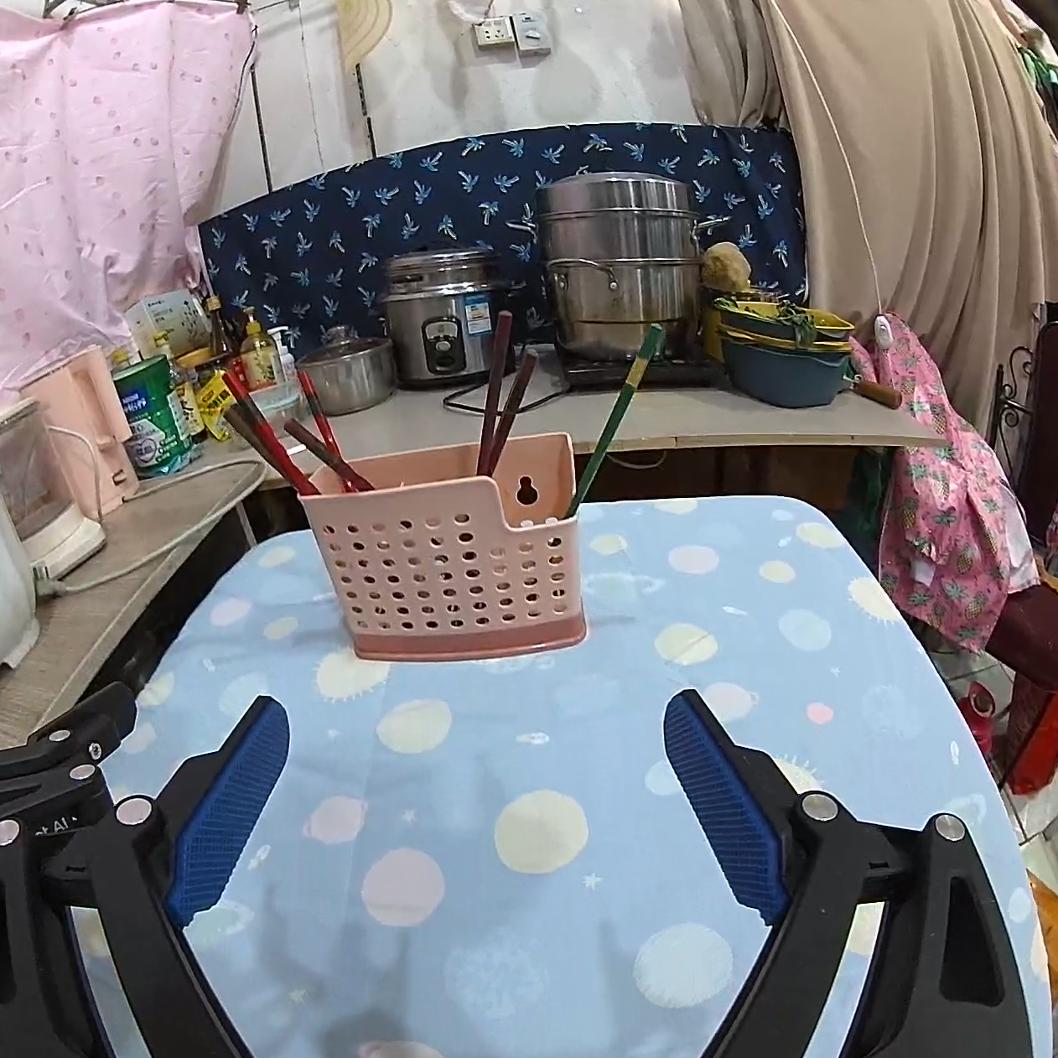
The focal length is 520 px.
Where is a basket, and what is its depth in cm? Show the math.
Position in the image: (444, 565)
Endpoints: (328, 569), (577, 538)
Size in pixels = √((577 − 328)² + (569 − 538)²) = 251 px
Actual size ≈ 17.7 cm
Distance from the camera = focal length × actual size / size in pixels = 520 × 17.7 / 251 = 36.7 cm
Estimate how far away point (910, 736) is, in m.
0.24
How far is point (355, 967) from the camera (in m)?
0.20
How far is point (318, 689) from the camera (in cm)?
38.4
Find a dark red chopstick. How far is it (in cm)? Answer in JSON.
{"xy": [496, 365], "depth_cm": 27.5}
